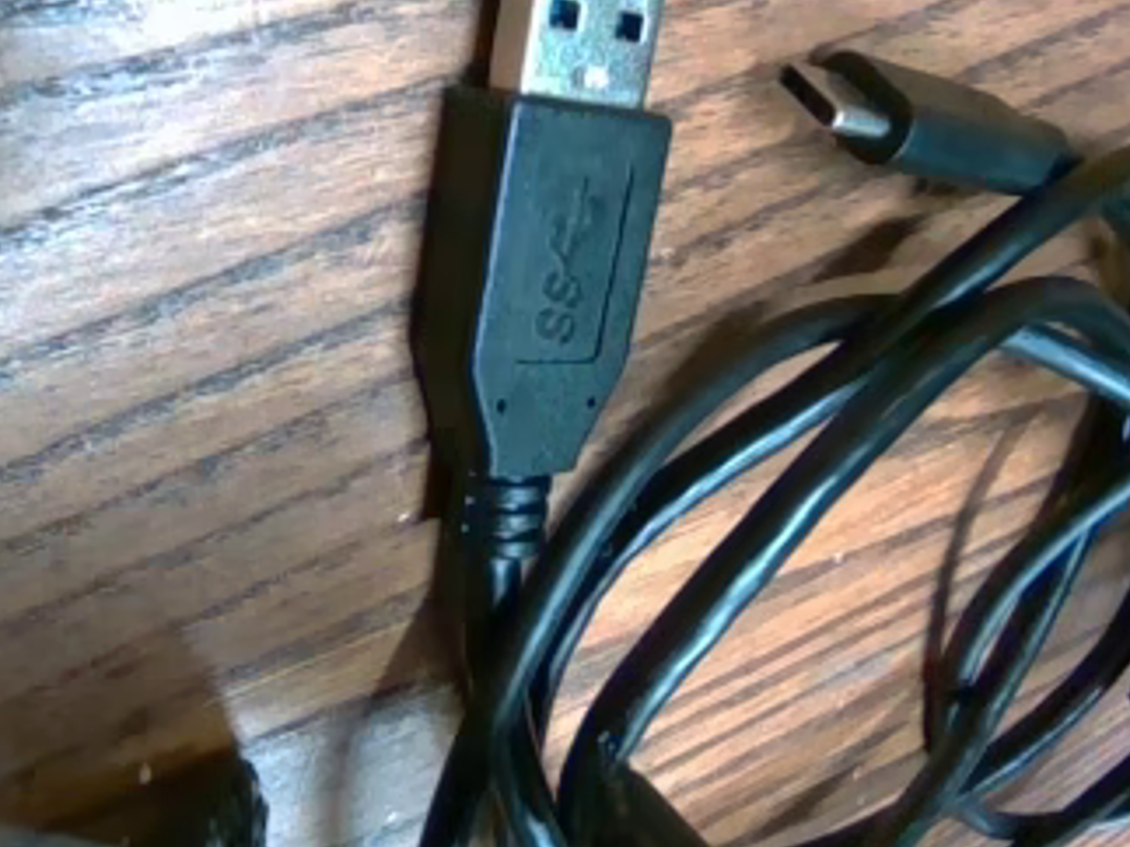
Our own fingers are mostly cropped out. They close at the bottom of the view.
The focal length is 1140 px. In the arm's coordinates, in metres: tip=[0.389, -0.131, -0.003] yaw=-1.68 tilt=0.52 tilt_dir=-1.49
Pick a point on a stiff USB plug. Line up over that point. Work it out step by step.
Stiff USB plug: pixel (565, 173)
Going straight down, the gripper lands at: (371, 757)
Offset right in the image ≈ 0.011 m
Offset up in the image ≈ 0.052 m
Image right, in the arm's axes = (cos(yaw), sin(yaw)) = (cos(-1.68), sin(-1.68)) = (-0.109, -0.994)
Image up, in the arm's axes = (-sin(yaw), cos(yaw)) = (0.994, -0.109)
Move = offset right * image right + offset up * image up = 0.011 * (-0.109, -0.994) + 0.052 * (0.994, -0.109) = (0.050, -0.017) m
Goal = tip + move = (0.389, -0.131) + (0.050, -0.017) = (0.439, -0.148) m
Length of the move = sqrt(0.050^2 + (-0.017)^2) = 0.053 m
Lined up before moving (within 0.02 m)? 0.053 >= 0.02, so no
